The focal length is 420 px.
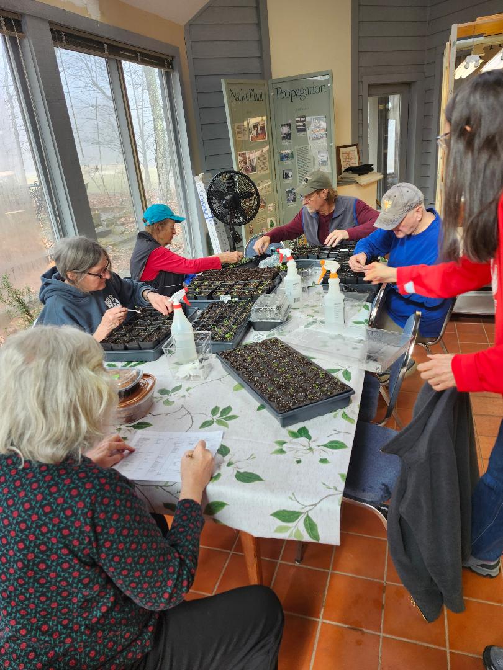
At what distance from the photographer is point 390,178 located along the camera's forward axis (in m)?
6.07

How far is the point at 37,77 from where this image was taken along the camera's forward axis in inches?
108

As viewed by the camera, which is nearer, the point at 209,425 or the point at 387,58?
the point at 209,425

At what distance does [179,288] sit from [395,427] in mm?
1654

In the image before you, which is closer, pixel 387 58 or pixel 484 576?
pixel 484 576

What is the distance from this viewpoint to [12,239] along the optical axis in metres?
2.72

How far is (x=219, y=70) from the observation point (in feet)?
15.0

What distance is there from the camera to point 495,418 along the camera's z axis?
8.16ft

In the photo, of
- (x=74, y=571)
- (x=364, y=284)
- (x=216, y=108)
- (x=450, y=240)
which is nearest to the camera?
(x=74, y=571)

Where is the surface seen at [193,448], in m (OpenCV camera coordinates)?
(-0.16, 0.32, 1.18)

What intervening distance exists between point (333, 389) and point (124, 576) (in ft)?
2.50

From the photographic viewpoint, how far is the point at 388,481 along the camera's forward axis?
1421 millimetres

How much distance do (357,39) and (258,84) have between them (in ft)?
4.66

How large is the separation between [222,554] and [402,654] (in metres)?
0.76

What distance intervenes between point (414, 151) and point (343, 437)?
18.0 feet

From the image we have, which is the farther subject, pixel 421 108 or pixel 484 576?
pixel 421 108

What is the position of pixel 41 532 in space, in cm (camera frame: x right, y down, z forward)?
(-40, 37, 79)

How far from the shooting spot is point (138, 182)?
13.0 ft

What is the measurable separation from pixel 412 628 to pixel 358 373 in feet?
2.89

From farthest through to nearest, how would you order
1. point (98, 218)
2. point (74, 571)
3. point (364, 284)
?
point (98, 218) > point (364, 284) > point (74, 571)

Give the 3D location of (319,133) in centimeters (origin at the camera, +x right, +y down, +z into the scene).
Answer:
(77, -229, 475)

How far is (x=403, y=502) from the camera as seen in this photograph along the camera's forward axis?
1098mm

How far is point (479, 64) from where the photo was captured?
10.7 ft
